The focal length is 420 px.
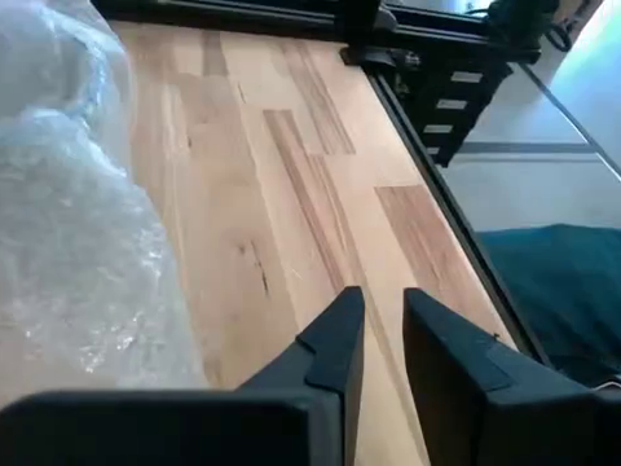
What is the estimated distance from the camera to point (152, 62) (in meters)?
0.365

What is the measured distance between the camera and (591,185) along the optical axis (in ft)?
6.126

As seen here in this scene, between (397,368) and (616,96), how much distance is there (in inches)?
119.48

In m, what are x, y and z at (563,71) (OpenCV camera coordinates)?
(1.601, -1.022, 2.514)

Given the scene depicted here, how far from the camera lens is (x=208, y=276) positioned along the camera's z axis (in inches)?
9.88

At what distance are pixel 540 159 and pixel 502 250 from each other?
1.738 meters

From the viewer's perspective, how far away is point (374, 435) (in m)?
0.211

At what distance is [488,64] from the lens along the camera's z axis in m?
0.516

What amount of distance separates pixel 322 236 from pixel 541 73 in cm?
276.2

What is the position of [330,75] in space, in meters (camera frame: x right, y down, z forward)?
(0.021, -0.155, 0.414)

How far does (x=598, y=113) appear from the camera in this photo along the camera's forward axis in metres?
2.272

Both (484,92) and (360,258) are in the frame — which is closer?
(360,258)

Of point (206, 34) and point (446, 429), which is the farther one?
point (206, 34)

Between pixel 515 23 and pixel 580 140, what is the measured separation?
2.009 m

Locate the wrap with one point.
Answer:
[35, 246]

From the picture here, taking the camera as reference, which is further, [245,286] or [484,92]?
[484,92]

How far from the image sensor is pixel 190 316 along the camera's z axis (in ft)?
0.764

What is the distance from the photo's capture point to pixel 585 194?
1810 millimetres
